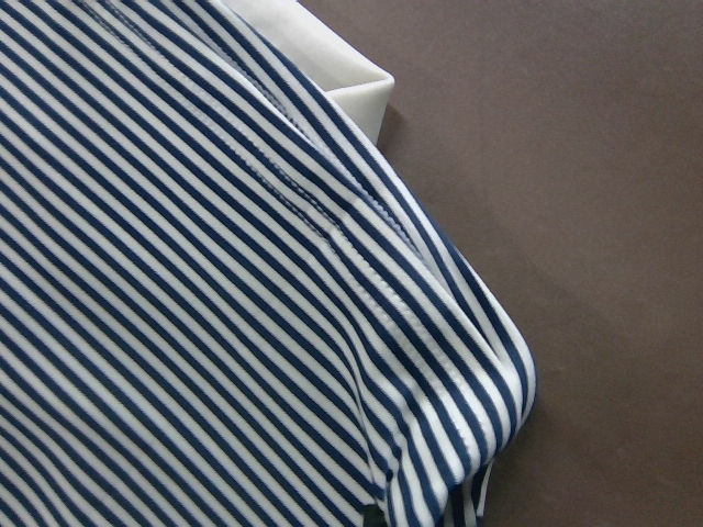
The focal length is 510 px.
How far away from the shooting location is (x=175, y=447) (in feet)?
0.569

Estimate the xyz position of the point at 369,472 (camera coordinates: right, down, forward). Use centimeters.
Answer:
(0.6, 7.0, 16.8)

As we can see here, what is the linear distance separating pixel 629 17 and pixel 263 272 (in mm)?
161

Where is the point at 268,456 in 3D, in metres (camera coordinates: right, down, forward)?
(-0.028, 0.065, 0.170)

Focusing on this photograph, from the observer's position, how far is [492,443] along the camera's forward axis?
155 millimetres

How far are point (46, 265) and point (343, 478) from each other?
5.04 inches

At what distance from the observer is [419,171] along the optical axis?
0.596 feet

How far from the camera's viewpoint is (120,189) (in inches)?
7.00

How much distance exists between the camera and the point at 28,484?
177 mm

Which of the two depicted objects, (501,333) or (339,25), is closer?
(501,333)

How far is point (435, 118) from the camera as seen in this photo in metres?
0.183

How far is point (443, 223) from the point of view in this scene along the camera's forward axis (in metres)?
0.179

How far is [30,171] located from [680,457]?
9.67 inches

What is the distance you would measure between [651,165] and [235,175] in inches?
5.73

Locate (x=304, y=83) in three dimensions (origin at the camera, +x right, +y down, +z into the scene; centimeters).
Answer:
(-1.6, -6.1, 17.4)

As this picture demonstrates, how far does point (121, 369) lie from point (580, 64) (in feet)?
0.642

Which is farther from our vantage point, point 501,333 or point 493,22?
point 493,22

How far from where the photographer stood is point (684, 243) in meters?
0.175

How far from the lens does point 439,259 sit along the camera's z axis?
0.169 meters

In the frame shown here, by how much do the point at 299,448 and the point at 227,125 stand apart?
0.113 m
